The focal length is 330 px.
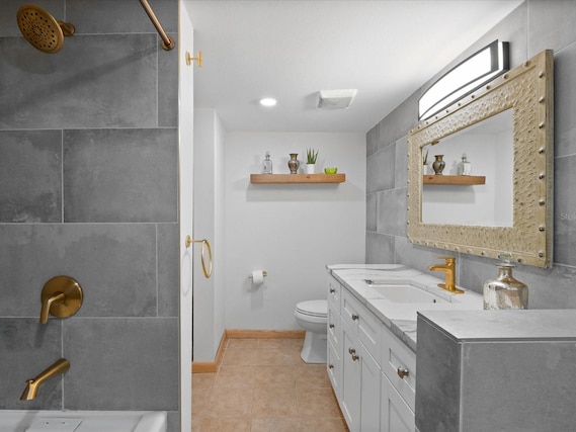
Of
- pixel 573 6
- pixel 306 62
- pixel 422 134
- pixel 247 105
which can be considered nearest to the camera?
pixel 573 6

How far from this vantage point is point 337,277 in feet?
7.51

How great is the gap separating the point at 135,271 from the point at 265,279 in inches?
92.5

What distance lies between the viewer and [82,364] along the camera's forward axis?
1285 millimetres

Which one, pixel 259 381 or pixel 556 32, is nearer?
pixel 556 32

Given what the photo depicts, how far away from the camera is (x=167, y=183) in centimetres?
131

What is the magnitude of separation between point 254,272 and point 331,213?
105 centimetres

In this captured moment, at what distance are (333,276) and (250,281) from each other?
4.44 ft

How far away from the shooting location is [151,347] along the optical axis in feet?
4.28

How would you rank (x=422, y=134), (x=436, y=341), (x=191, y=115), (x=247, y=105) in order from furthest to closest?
(x=247, y=105) > (x=422, y=134) > (x=191, y=115) > (x=436, y=341)

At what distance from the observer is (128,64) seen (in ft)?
4.25

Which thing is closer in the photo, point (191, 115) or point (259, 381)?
point (191, 115)

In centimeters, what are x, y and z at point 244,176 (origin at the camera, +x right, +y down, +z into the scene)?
(-48, -43, 354)

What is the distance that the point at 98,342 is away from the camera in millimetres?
1290

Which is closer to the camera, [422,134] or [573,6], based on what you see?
[573,6]

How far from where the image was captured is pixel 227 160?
11.5 ft

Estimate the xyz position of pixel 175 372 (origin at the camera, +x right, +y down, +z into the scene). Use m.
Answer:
(-0.46, 0.64, 1.32)

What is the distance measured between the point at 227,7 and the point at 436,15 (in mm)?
944

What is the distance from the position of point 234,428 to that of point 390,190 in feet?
7.14

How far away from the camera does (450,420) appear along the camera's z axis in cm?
51

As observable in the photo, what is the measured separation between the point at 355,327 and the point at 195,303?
1545mm

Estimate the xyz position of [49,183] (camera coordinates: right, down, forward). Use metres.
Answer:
(-0.96, -0.13, 1.28)

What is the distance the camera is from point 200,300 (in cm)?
281
